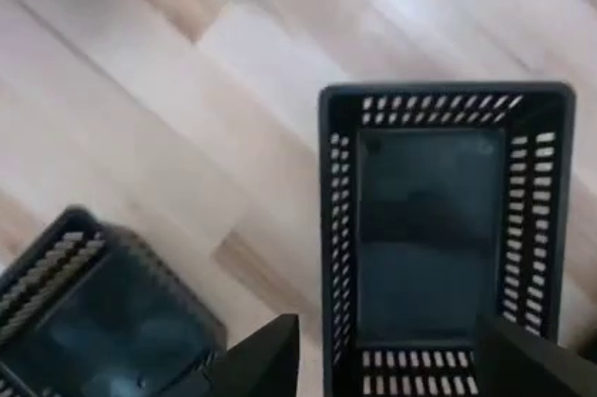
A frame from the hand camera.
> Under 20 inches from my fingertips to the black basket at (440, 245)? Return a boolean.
true
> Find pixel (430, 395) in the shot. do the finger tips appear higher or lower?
higher
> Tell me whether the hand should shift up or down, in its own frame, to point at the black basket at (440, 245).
down
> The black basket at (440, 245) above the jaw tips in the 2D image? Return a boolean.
true
